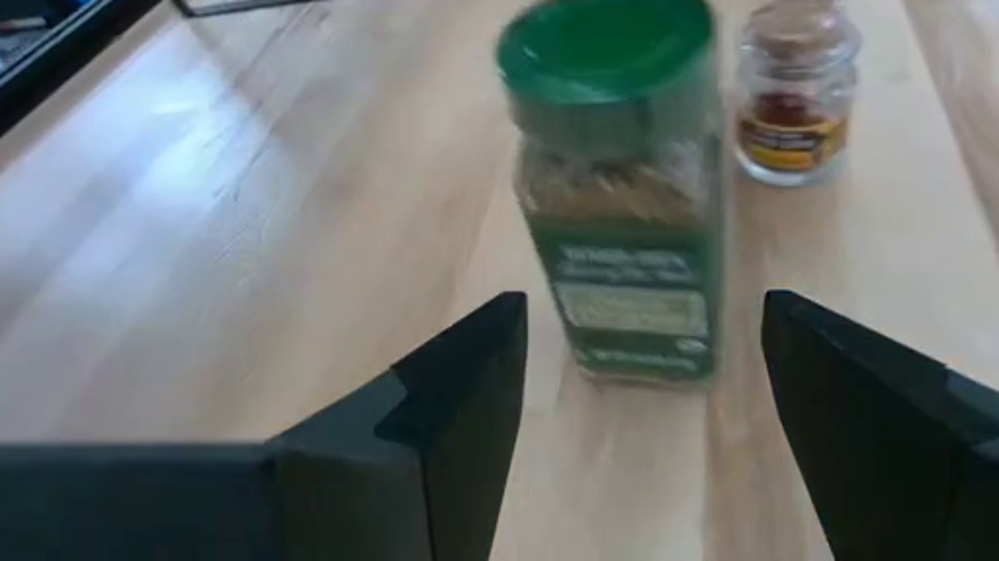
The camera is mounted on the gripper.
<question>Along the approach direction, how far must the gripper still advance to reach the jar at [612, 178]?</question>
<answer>roughly 0.019 m</answer>
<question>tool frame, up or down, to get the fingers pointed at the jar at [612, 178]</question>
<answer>up</answer>
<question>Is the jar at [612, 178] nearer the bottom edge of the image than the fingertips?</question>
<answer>nope</answer>
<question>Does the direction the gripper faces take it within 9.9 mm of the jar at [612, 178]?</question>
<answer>nope</answer>
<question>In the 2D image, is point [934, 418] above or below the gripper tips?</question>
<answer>below</answer>
